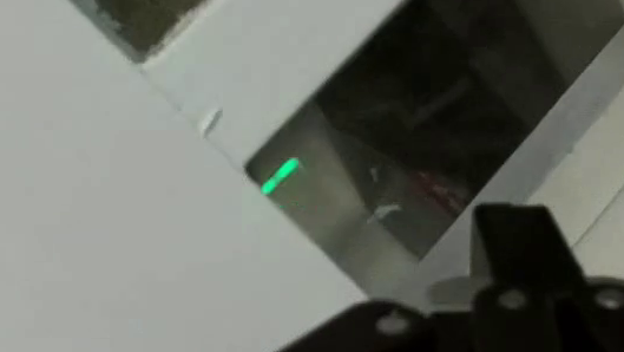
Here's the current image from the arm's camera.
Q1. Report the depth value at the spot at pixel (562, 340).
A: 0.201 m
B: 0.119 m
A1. B

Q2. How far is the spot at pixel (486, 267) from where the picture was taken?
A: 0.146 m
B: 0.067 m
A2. A

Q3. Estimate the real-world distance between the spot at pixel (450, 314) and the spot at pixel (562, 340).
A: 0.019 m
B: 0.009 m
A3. A

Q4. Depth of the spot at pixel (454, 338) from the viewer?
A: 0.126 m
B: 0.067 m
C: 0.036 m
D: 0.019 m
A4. A

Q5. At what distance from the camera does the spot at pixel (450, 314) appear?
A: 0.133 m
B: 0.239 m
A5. A

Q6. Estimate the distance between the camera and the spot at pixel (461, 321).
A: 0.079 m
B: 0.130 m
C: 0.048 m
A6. B

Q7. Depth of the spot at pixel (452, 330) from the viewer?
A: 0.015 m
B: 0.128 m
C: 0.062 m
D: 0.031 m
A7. B

